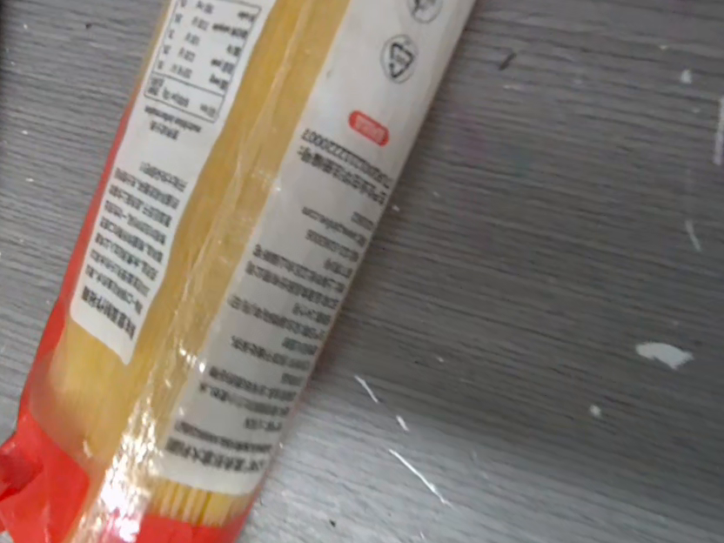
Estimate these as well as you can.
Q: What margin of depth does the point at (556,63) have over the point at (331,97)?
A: around 29 mm
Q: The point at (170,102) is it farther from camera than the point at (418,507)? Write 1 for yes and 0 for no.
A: 0
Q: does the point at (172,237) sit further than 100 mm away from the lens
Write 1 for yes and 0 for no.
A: 1
